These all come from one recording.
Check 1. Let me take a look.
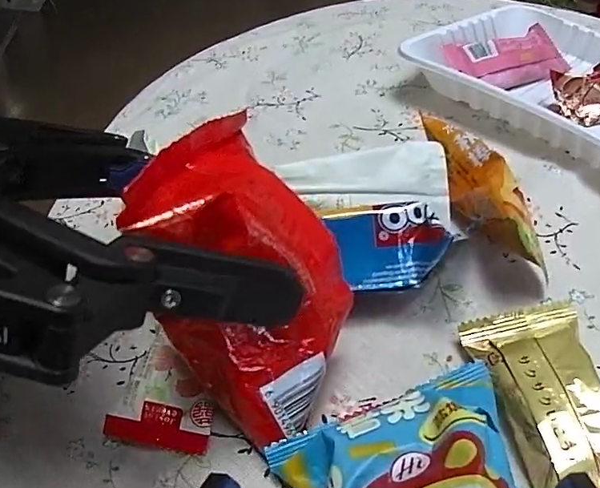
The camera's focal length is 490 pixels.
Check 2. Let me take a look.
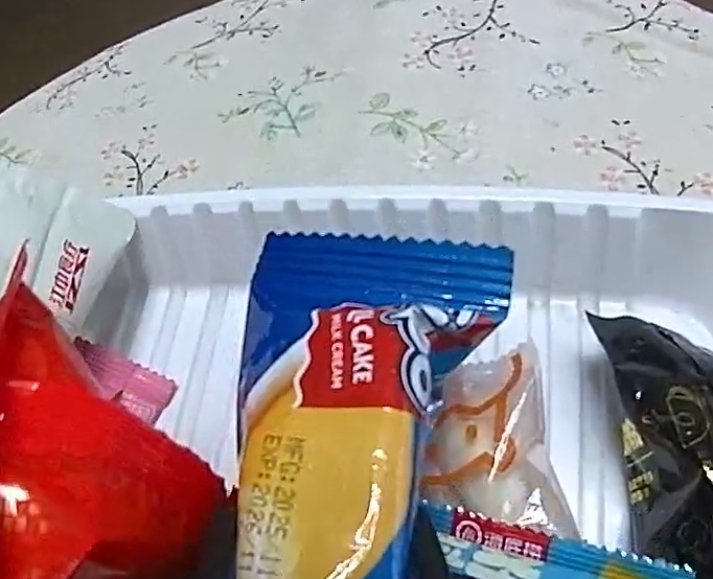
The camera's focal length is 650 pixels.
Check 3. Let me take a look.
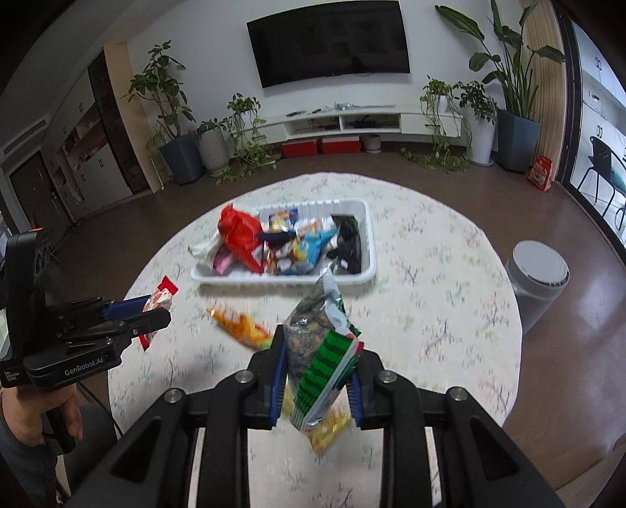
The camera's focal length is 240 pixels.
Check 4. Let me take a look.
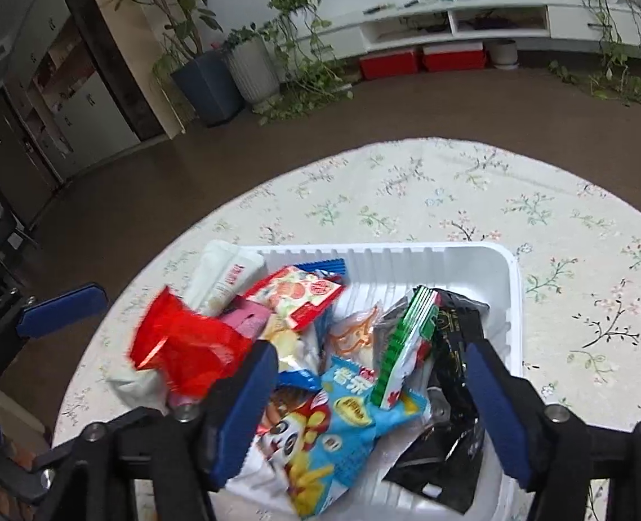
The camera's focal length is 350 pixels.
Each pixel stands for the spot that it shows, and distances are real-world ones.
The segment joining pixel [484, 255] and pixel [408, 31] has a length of 2079 mm.
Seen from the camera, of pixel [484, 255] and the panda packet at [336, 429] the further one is pixel [484, 255].
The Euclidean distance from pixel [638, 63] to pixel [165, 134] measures 3607 mm.
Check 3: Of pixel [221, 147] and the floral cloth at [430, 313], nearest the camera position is the floral cloth at [430, 313].
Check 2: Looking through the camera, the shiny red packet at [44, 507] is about 96 mm away.
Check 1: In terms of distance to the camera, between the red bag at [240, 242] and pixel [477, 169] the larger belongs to pixel [477, 169].
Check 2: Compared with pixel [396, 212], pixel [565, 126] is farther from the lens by 43 mm.
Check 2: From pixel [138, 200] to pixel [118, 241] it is 16 mm.
